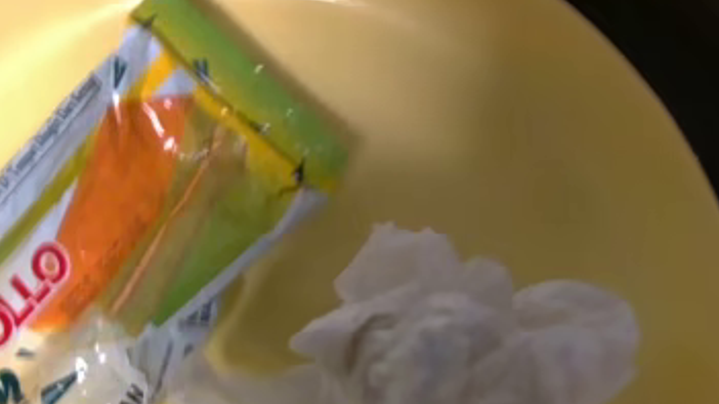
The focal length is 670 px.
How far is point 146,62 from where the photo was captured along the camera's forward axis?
0.421 ft

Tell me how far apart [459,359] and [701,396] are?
0.046 metres

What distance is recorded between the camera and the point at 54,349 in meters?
0.115

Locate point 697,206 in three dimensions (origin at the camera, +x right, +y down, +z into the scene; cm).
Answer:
(5.8, 0.1, 11.6)

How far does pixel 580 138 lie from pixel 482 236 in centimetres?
2.6

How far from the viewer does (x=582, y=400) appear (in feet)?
0.354

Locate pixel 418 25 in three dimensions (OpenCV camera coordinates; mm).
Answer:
(11, -34, 130)

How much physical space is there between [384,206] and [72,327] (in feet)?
0.205

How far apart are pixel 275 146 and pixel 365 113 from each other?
0.064 feet

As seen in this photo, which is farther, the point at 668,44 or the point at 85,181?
the point at 668,44

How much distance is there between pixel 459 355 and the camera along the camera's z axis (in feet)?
0.330

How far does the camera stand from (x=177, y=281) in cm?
11.9

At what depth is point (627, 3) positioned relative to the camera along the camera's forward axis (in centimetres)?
14.9

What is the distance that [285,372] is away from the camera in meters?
0.121

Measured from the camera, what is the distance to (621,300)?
4.74 inches

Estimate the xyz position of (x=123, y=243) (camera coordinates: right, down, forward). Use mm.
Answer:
(-43, 8, 121)

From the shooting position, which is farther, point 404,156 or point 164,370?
point 404,156

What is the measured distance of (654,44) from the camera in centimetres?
14.6

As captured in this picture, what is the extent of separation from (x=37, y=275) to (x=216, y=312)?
0.110 feet

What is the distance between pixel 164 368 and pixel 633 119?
9.4 cm
